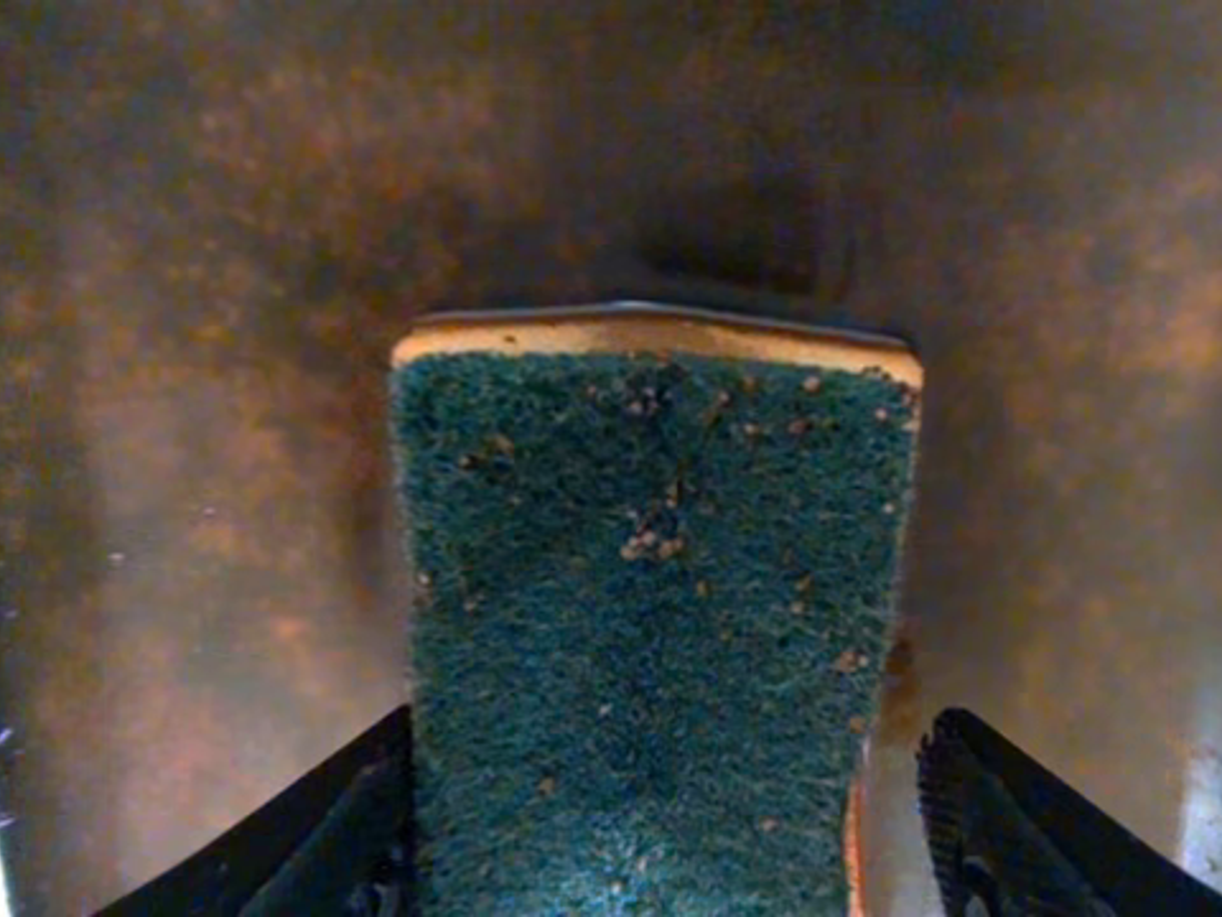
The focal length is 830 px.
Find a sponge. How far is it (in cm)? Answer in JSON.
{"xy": [655, 587], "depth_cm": 7.5}
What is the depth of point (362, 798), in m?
0.075
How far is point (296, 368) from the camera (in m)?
0.102
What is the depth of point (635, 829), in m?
0.078
